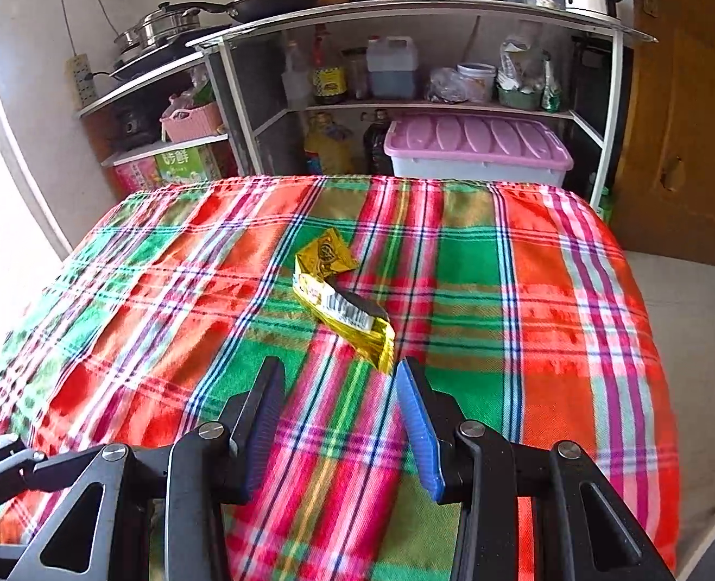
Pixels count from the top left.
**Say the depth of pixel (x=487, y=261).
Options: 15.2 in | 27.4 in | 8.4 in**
8.4 in

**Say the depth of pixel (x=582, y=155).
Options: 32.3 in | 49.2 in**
32.3 in

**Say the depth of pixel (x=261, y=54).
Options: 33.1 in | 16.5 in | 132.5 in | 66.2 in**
33.1 in

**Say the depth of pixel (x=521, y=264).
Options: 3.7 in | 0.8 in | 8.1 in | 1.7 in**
8.1 in

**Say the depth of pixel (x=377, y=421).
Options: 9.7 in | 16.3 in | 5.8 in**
5.8 in

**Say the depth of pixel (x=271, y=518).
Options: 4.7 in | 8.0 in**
4.7 in

